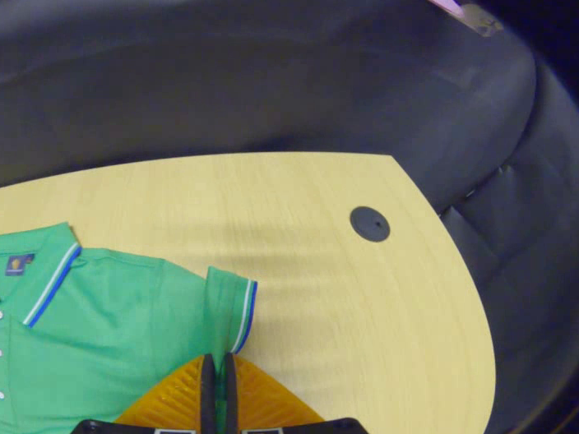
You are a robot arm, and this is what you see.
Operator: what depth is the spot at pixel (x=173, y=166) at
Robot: The spot at pixel (x=173, y=166) sits 310mm from the camera.
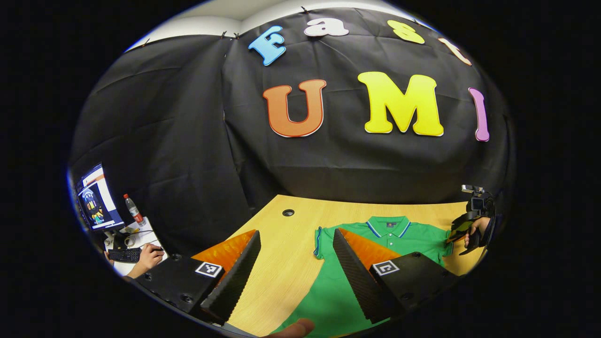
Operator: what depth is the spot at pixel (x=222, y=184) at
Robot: The spot at pixel (x=222, y=184) sits 728mm from the camera.
